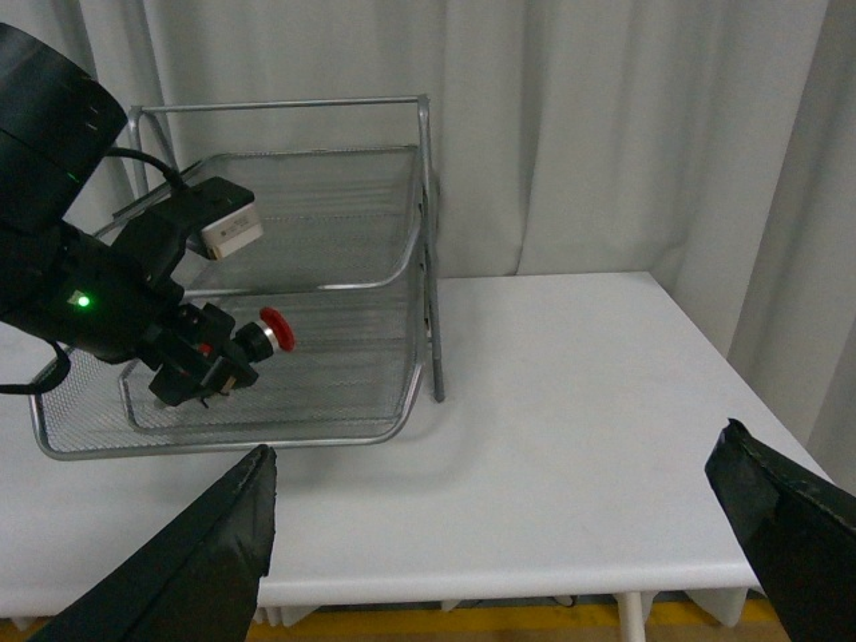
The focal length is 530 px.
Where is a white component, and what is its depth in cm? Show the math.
Pixel: (236, 230)
Endpoints: (206, 247), (259, 218)
Span in pixels = sqrt((259 - 206)**2 + (247 - 218)**2) = 60 px
Physical span ~ 3.5 cm
Depth = focal length * physical span / span in pixels = 530 * 3.5 / 60 = 30.9 cm
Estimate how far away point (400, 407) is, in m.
0.393
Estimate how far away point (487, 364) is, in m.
0.588
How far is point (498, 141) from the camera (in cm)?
65.1
